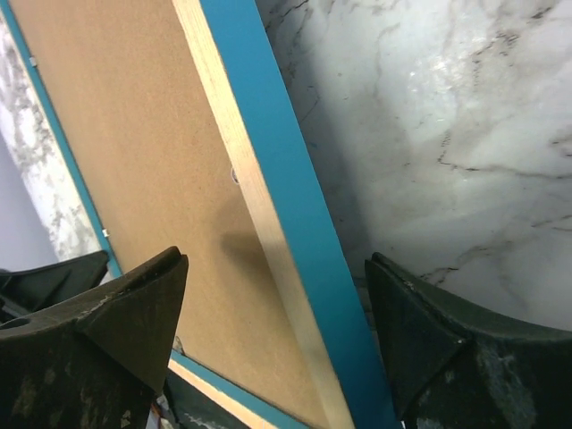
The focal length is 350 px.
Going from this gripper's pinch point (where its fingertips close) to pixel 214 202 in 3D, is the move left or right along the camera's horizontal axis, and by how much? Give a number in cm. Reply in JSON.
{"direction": "left", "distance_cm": 2.9}

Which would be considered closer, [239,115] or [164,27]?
[239,115]

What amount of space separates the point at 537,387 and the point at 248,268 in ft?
0.402

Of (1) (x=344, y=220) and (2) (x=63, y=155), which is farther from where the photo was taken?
(2) (x=63, y=155)

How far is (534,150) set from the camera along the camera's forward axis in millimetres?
99

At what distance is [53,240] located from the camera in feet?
2.111

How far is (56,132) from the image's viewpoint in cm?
36.3

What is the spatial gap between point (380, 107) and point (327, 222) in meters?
0.048

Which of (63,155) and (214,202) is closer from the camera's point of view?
(214,202)

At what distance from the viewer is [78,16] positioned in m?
0.224

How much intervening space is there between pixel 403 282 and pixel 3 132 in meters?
0.794

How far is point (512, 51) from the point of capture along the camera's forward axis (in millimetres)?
95

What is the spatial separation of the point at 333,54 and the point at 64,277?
0.343 metres

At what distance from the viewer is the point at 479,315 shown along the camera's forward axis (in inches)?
3.15

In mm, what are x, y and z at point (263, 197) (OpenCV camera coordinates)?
(-8, -6, 107)

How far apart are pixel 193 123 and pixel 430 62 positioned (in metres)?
0.098

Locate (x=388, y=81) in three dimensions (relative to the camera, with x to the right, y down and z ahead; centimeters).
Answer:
(3.5, -4.7, 12.2)

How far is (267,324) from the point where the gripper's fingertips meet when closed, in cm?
3.4

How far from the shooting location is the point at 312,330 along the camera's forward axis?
11.2 cm

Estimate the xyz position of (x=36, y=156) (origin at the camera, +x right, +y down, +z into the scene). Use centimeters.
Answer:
(-38.0, -9.0, 52.0)

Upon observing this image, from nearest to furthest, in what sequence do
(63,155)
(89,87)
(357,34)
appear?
(357,34) < (89,87) < (63,155)

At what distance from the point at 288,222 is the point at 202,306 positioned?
0.137 metres

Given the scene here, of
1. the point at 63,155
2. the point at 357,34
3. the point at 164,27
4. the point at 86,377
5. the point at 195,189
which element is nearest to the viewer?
the point at 86,377

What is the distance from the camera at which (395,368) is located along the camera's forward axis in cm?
11.0

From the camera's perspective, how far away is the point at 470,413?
0.067 metres

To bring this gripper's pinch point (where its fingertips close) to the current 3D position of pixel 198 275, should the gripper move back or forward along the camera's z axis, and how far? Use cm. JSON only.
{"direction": "forward", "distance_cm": 6.0}

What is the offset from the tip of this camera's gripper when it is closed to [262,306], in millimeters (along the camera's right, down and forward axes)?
(-6, 21, 12)
